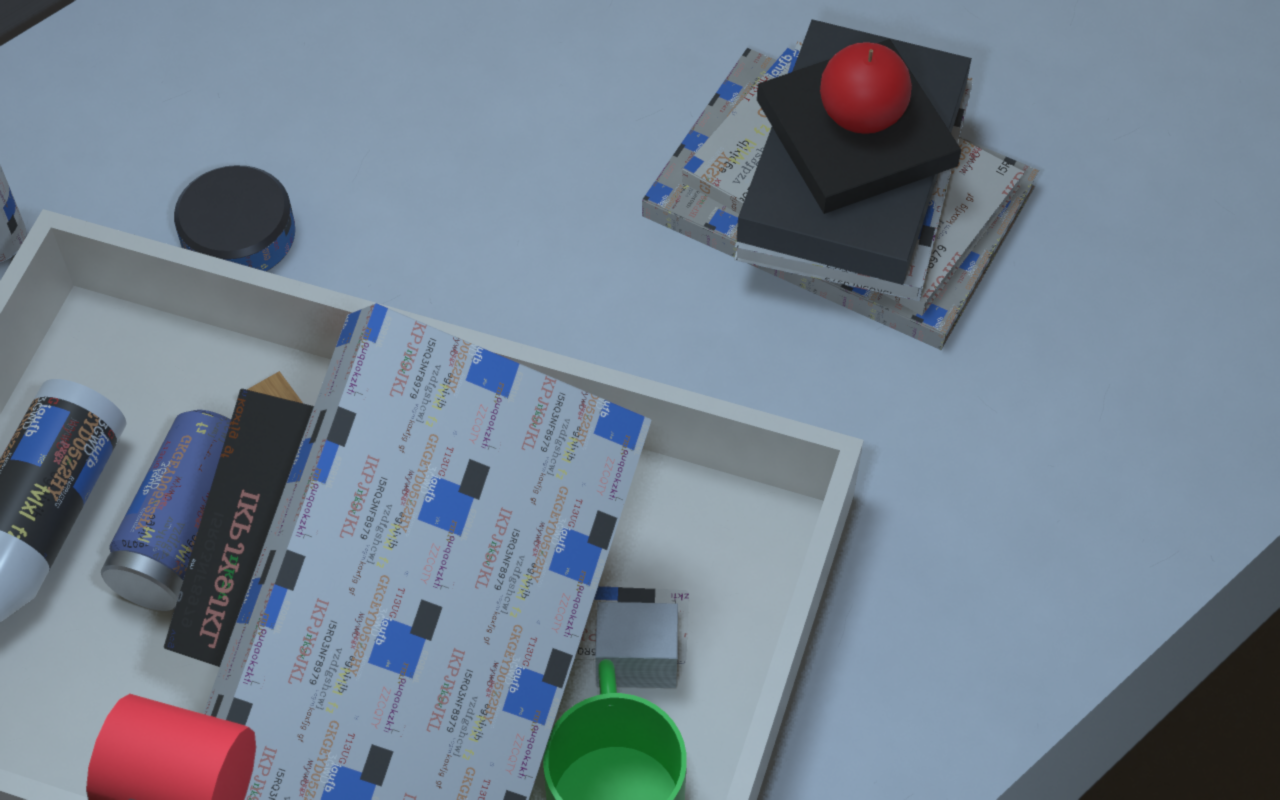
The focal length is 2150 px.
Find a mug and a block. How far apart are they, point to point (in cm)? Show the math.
Mug: at (614, 749), depth ~ 137.8 cm
Block: at (638, 642), depth ~ 136.9 cm
Difference in the image plane ~ 7.1 cm
Depth difference = 137.8 - 136.9 = 0.9 cm
Total distance = sqrt(difference in the image plane**2 + depth difference**2) = sqrt(7.1**2 + 0.9**2) = 7.2 cm
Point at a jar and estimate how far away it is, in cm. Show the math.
Location: (166, 513)
Edge pixels: (133, 602), (191, 411)
Apparent span = sqrt((191 - 133)**2 + (602 - 411)**2) = 200 px
Physical span ~ 13.3 cm
Distance from the camera = focal length * physical span / apparent span = 2150 * 13.3 / 200 = 143.0 cm
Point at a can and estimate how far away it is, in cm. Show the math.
Location: (236, 217)
Edge pixels: (179, 196), (294, 229)
Apparent span = sqrt((294 - 179)**2 + (229 - 196)**2) = 120 px
Physical span ~ 8.9 cm
Distance from the camera = focal length * physical span / apparent span = 2150 * 8.9 / 120 = 159.5 cm
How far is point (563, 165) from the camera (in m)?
1.633
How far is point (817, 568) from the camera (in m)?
1.370
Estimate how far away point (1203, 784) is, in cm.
106.8
